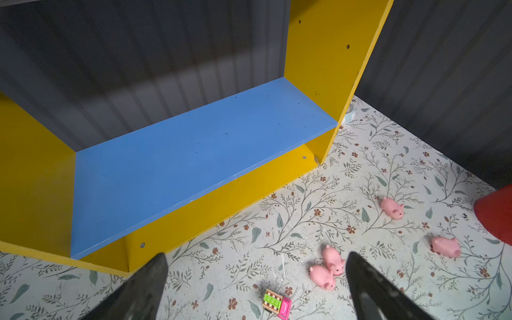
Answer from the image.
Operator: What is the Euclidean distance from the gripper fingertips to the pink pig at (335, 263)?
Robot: 31.1 cm from the fingertips.
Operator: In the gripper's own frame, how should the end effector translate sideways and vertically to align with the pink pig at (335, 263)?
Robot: It's 14.9 cm to the right and 22.4 cm down.
